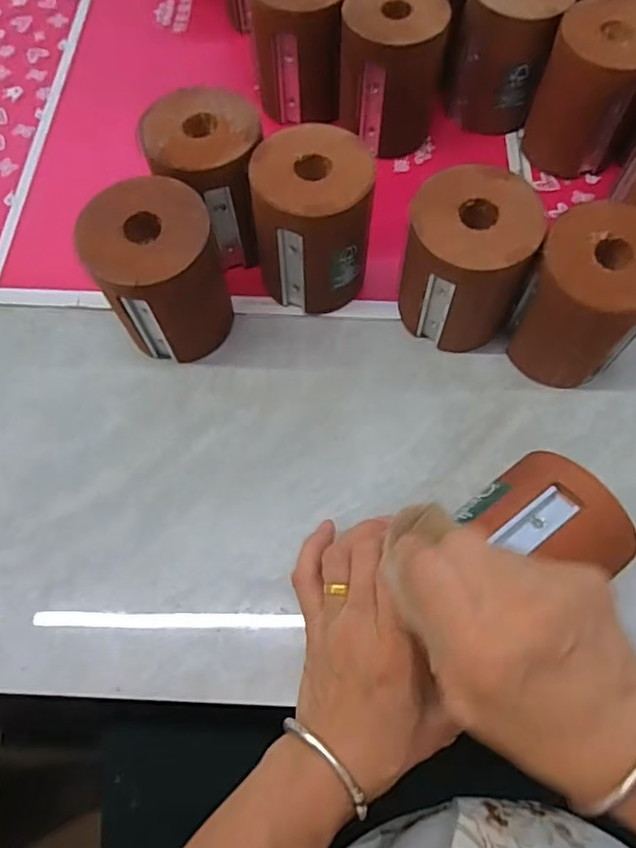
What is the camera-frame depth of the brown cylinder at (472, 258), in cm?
39.5
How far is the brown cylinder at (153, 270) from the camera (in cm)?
39.3
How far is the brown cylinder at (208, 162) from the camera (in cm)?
42.5
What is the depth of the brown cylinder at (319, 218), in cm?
41.2
